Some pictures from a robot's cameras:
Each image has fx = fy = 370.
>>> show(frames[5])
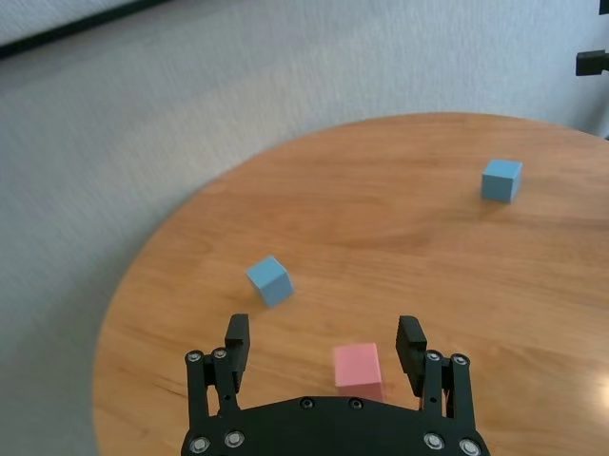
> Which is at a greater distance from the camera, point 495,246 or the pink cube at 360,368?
Point 495,246.
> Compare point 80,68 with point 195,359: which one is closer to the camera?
Point 195,359.
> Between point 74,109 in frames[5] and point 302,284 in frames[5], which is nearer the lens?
Point 302,284 in frames[5].
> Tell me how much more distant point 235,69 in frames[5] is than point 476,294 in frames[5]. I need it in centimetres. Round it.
Around 22 centimeters.
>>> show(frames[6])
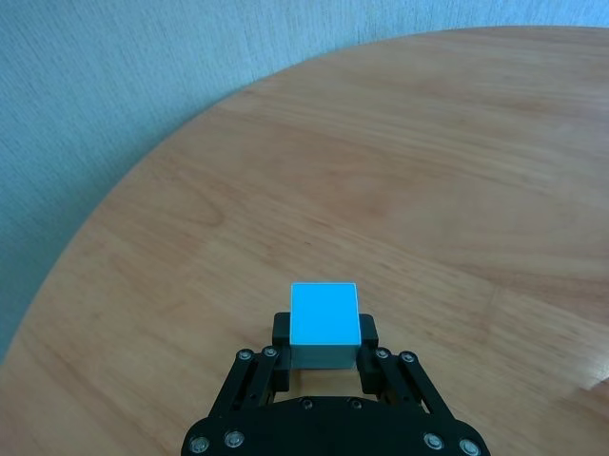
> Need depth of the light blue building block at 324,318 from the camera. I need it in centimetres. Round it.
Around 16 centimeters.
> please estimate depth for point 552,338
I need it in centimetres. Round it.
Around 17 centimeters.
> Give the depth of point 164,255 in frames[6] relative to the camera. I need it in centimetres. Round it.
Around 24 centimeters.
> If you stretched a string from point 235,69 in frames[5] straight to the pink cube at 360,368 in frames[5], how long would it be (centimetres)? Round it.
Around 45 centimeters.
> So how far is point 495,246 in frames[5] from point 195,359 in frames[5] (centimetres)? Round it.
Around 30 centimeters.
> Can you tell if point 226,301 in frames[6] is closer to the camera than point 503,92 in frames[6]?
Yes.
